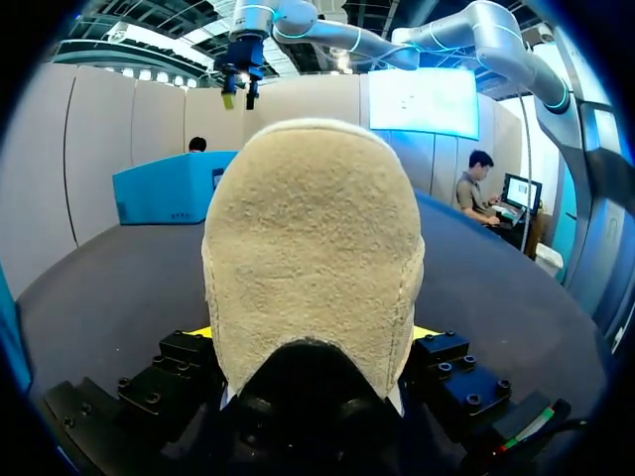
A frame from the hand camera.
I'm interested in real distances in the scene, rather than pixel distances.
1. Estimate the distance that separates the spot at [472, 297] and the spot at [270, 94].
Approx. 282.7 cm.
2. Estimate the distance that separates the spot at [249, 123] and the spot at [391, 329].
Approx. 293.1 cm.
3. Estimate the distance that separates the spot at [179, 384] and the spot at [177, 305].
Approx. 14.2 cm.
